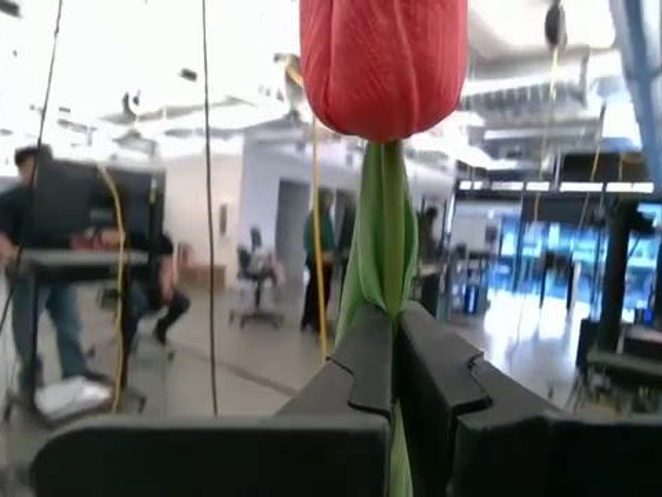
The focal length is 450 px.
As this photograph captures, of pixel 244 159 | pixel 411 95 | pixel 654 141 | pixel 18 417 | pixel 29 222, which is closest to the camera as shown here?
pixel 411 95

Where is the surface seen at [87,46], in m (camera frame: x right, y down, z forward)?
(-2.431, -2.022, 4.558)

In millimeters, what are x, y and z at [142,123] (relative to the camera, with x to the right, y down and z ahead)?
(-2255, -1499, 5458)

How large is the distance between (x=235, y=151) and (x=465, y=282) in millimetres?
3374

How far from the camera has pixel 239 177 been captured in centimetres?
591.9

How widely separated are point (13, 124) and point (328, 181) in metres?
3.33

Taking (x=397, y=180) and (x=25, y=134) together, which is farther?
(x=25, y=134)

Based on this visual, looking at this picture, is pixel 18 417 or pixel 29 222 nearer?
pixel 29 222

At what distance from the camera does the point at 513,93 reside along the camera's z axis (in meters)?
4.47

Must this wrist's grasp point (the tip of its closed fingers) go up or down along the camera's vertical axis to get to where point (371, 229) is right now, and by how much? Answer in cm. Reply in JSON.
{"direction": "up", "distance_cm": 2.4}

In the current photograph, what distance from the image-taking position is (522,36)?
398.5 centimetres

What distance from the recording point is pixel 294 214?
230.28 inches

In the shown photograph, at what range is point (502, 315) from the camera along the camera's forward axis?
5.18 meters

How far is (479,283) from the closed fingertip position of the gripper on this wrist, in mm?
5481

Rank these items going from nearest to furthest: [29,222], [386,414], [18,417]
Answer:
[386,414] → [29,222] → [18,417]

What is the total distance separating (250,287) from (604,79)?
15.042 ft

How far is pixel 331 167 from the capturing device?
5.51m

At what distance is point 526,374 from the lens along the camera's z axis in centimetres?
393.9

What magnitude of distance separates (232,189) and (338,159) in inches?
58.27

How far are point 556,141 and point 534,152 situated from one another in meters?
0.27

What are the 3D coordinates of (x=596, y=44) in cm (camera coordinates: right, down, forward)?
(234.6, -179.8, 383.0)

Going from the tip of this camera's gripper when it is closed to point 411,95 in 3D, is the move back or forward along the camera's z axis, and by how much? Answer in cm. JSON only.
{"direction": "back", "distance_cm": 2.3}

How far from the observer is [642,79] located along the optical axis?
9.424ft

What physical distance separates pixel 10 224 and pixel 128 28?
9.220ft

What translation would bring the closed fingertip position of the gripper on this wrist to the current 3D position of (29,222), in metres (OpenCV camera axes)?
(-1.531, -0.148, 2.190)

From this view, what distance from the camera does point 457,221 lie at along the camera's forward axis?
535.6 cm

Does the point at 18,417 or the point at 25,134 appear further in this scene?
the point at 25,134
